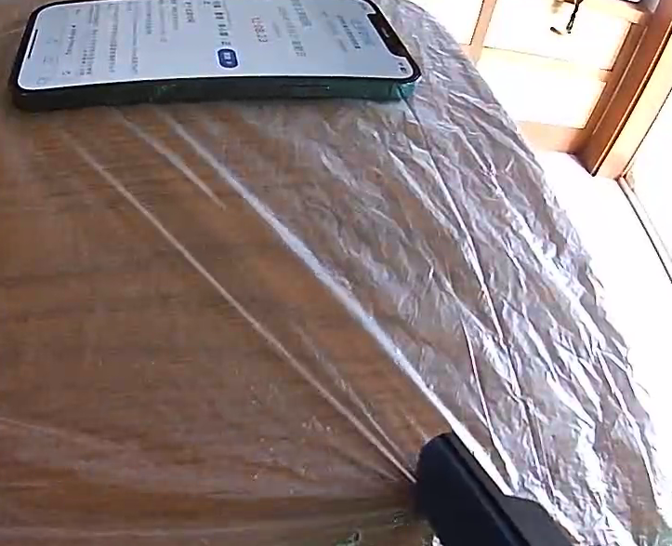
- How far does point (231,206) lie from the point of view of this shot? Roughly is fine.
- ~15 centimeters.
- depth of point (170,330)
Roughly is fine.
- ~12 centimeters.
- What's the depth to point (20,357)? Roughly is fine.
- ~11 centimeters.
- Tell me how far into the scene point (663,195) sits, measured from the camera. Roughly is fine.
- ~140 centimeters.
